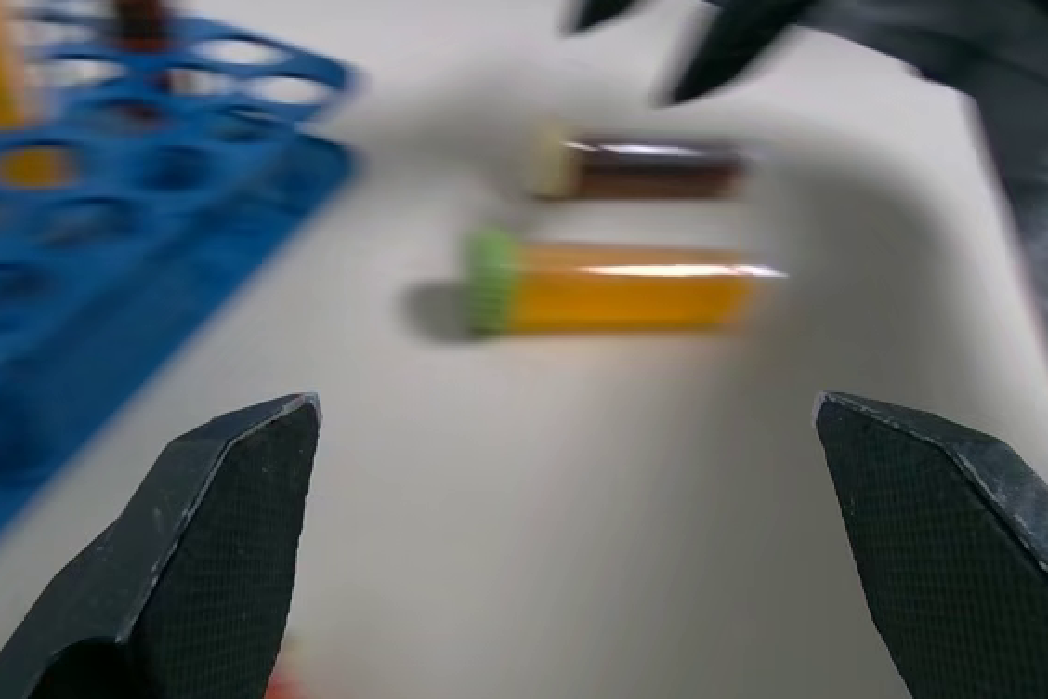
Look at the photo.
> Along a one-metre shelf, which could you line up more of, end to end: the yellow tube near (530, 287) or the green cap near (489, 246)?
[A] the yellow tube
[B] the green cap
[B]
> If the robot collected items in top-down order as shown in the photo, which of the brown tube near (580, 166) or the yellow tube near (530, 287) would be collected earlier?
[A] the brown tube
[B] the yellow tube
[A]
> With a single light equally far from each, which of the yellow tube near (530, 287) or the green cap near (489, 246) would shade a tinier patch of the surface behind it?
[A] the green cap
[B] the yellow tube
[A]
